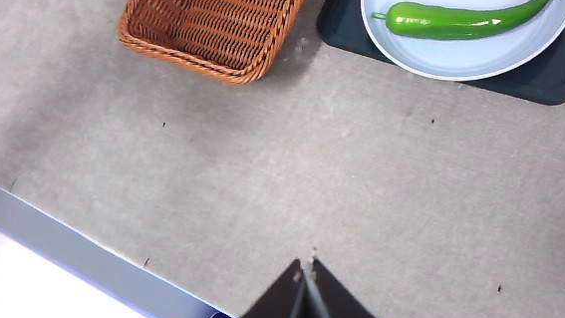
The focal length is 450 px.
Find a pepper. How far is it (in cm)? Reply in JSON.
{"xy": [466, 20], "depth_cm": 42.8}
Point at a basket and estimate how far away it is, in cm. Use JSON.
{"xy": [218, 5], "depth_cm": 53.1}
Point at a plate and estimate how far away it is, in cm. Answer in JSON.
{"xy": [417, 51], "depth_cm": 45.7}
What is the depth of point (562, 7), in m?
0.415
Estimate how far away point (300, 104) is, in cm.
48.2
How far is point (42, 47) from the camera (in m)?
0.605
